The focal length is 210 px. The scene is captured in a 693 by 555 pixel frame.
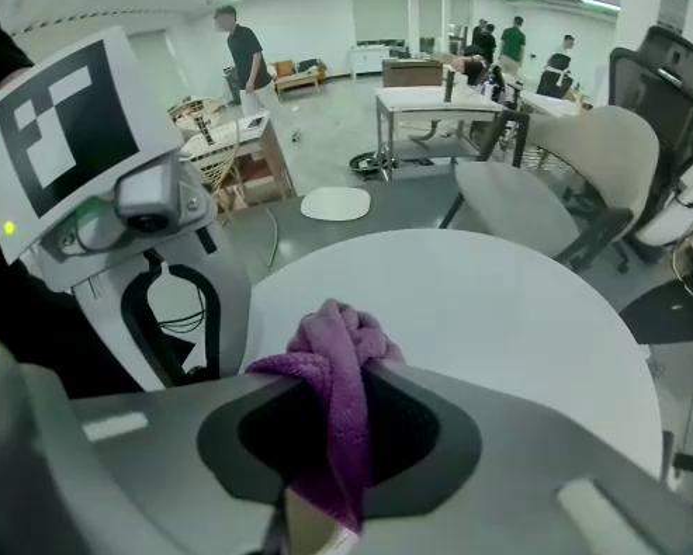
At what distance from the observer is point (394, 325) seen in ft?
0.57

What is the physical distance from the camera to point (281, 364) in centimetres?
9.1

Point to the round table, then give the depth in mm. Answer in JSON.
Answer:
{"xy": [515, 314], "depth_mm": 159}

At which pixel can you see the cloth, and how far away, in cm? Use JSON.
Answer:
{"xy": [335, 328], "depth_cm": 10.6}

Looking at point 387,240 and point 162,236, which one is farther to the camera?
point 387,240

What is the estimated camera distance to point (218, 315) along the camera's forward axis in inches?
4.41

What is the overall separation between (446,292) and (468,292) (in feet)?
0.07

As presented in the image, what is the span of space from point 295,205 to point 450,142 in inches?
44.70

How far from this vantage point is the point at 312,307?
0.632ft

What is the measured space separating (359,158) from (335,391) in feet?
6.49

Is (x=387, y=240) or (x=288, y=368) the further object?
(x=387, y=240)

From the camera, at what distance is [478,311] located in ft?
0.55

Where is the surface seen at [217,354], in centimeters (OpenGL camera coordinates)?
(-7.7, -4.7, -11.3)

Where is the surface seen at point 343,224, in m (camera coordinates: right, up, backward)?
(-0.015, 0.286, -1.110)

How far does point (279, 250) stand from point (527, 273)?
1.06 m

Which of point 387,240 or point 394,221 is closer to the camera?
point 387,240

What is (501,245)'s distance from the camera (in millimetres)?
193

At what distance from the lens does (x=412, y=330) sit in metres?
0.17

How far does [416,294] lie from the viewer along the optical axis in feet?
0.60

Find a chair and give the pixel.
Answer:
(557, 179)
